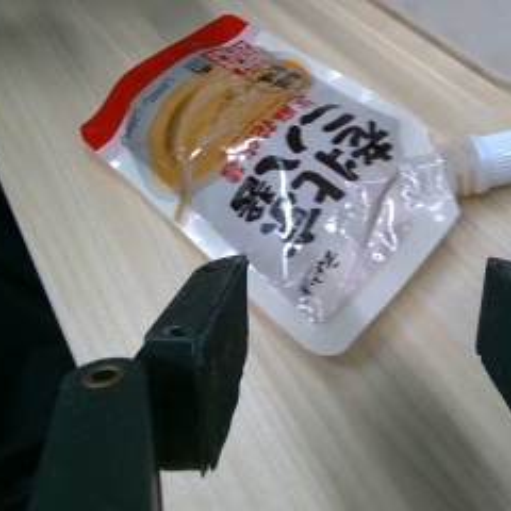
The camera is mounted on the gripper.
Would a left-to-right scan of this photo reach the packet at [292, 171] before the white cap at [503, 147]?
yes
If this photo were mirrored side-to-side, on which side of centre would the white cap at [503, 147] be: left or right?
left
